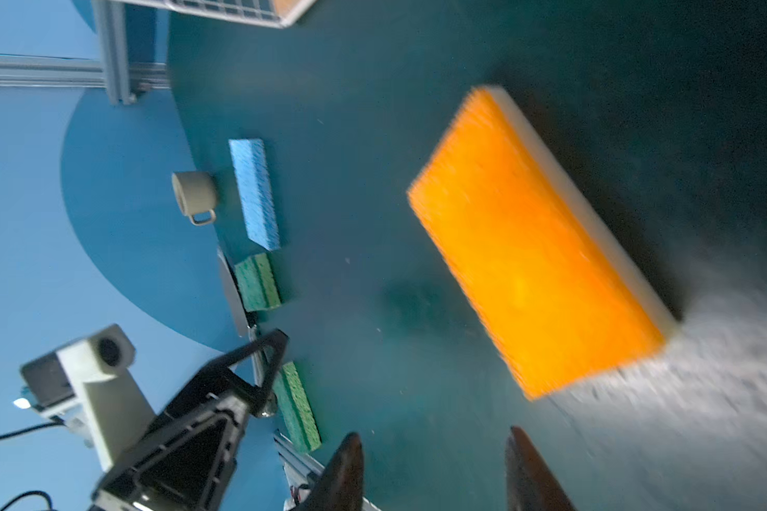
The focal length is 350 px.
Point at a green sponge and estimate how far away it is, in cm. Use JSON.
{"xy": [255, 281], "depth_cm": 48.0}
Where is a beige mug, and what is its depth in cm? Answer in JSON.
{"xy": [193, 186], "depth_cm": 56.1}
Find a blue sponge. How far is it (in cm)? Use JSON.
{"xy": [245, 149], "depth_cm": 40.3}
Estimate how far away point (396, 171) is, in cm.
23.0
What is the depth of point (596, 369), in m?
0.14
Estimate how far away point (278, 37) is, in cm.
30.7
